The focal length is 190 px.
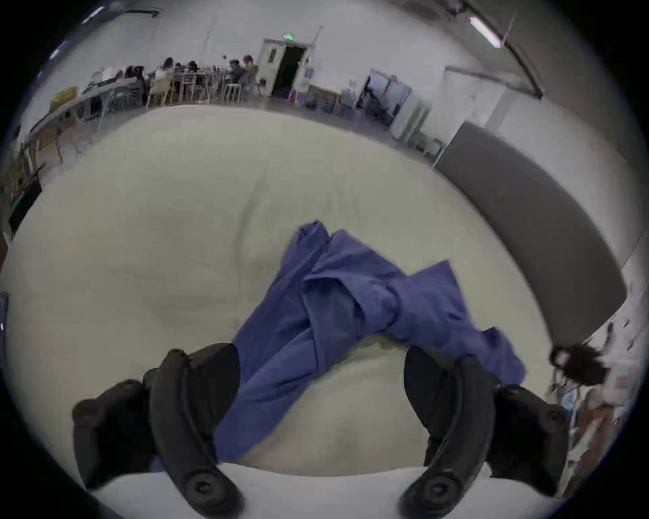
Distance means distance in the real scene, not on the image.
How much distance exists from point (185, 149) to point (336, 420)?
600 mm

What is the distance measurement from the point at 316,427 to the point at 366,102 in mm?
8477

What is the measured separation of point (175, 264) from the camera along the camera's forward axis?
18.5 cm

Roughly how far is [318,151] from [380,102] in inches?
316.74

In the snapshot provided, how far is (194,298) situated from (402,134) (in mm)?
7196

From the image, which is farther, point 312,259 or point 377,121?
point 377,121

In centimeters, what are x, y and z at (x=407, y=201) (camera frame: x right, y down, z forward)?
(24.3, -17.2, 51.4)

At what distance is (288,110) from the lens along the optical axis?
3690 millimetres

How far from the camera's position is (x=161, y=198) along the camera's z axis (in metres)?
0.234

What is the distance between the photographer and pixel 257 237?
0.252 meters

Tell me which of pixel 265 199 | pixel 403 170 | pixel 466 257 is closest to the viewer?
pixel 265 199

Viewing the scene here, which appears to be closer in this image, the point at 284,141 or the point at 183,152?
the point at 183,152

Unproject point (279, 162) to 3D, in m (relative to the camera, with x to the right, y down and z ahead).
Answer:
(-0.109, -0.237, 0.417)

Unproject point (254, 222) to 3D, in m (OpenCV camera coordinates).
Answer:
(-0.103, -0.056, 0.268)

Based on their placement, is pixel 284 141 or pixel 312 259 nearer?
pixel 312 259

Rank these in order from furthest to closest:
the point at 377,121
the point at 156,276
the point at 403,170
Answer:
the point at 377,121, the point at 403,170, the point at 156,276

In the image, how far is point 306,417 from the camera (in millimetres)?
135

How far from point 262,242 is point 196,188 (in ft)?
0.574

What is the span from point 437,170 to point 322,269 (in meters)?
1.502

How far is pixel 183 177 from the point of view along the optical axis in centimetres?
28.1

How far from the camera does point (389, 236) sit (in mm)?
360

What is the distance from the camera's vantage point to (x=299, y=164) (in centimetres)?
44.0

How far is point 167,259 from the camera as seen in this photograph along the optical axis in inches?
7.25
